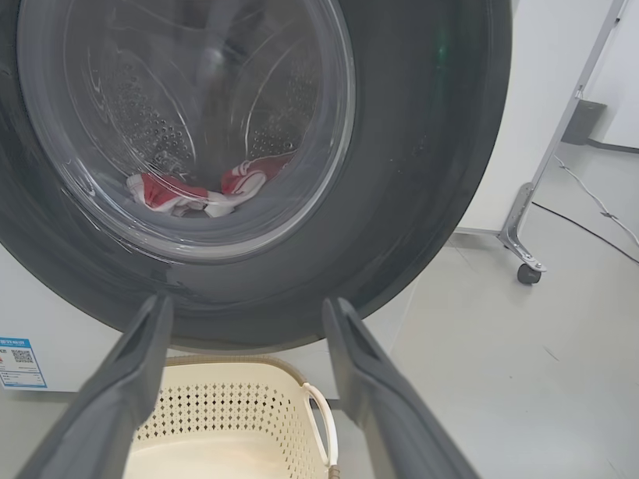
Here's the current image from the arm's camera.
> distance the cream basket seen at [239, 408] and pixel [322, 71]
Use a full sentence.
The vector from the cream basket seen at [239, 408] to pixel [322, 71] has a length of 0.459 m.
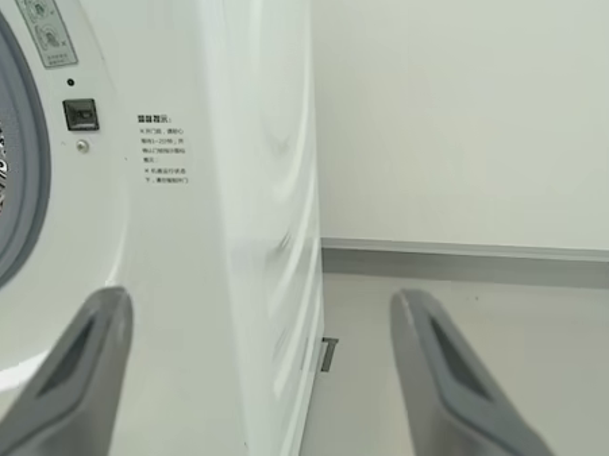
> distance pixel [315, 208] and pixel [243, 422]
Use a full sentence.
The vector from pixel [315, 208] to pixel [243, 422] has a length of 0.413 m.
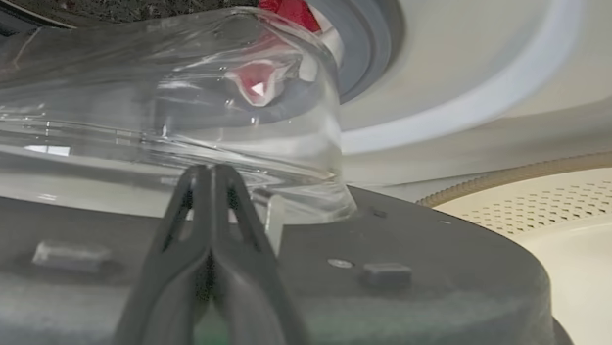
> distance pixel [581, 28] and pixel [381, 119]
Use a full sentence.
The vector from pixel [581, 28] to pixel [381, 119] has a length of 0.184 m.
